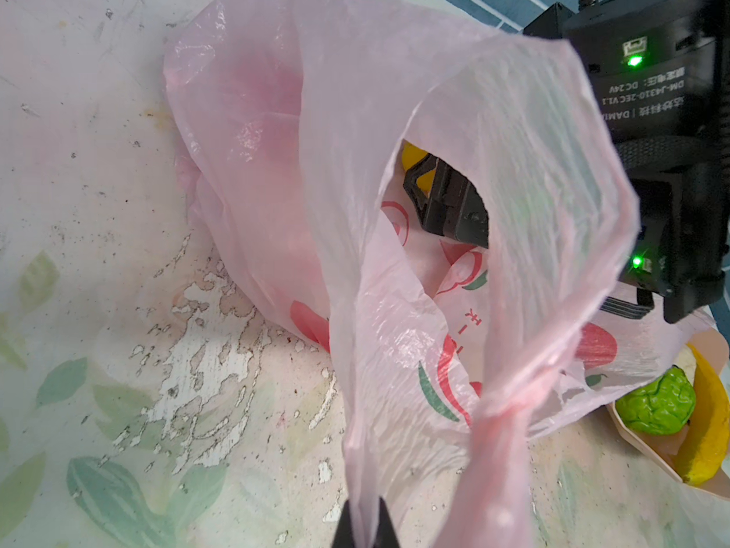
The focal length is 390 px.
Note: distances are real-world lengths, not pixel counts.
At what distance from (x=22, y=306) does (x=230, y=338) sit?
0.109 meters

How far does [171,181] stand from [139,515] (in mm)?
192

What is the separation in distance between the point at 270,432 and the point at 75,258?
5.96 inches

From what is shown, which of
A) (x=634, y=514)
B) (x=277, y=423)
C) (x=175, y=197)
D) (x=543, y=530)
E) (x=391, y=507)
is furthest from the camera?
(x=634, y=514)

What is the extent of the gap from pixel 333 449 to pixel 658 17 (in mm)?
255

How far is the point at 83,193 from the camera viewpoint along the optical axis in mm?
243

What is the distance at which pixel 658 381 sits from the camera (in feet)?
1.196

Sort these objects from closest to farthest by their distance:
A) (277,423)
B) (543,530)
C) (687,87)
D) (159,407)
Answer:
(687,87)
(159,407)
(277,423)
(543,530)

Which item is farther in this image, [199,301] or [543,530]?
[543,530]

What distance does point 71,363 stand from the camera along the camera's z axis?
0.209 m

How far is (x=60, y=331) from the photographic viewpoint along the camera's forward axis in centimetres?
21.2

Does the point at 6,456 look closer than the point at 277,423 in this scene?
Yes

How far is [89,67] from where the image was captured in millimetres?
276

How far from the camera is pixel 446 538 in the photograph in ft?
0.249

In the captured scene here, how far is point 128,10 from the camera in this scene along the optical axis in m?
0.308

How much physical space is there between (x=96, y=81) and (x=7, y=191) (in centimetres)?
9.5

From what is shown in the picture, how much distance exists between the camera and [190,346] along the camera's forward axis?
0.241 metres

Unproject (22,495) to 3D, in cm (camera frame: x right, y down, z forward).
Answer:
(-16.3, 9.8, 18.2)

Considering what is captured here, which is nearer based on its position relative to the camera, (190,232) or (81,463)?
(81,463)

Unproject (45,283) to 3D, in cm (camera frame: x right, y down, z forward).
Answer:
(-17.8, 0.5, 21.7)

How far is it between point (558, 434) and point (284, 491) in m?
0.273

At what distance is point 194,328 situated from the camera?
24.5 centimetres

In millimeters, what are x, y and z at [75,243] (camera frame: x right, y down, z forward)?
(-171, -16, 231)
